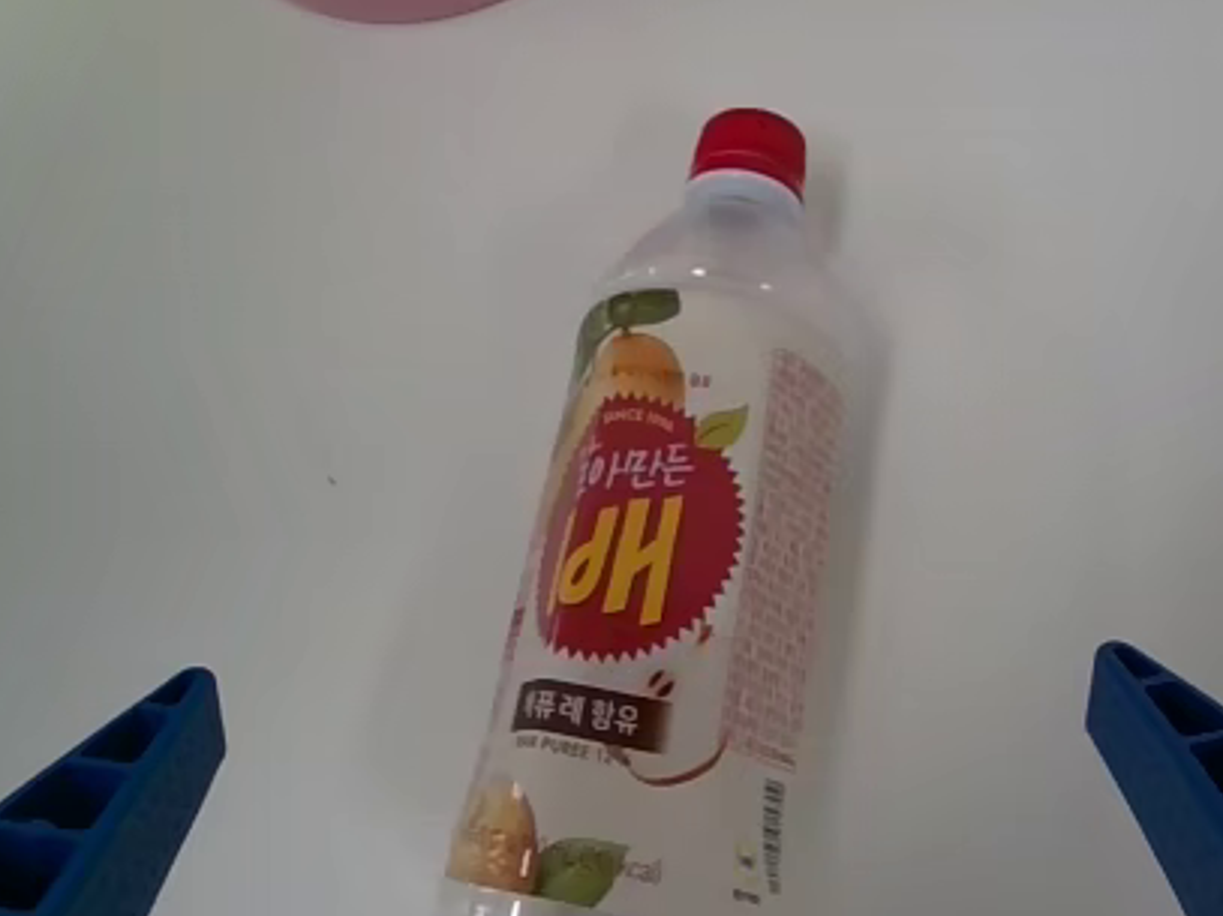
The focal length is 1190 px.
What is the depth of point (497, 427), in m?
0.329
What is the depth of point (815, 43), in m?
0.382
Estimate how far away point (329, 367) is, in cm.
34.2
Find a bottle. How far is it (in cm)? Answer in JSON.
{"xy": [638, 758], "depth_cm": 22.5}
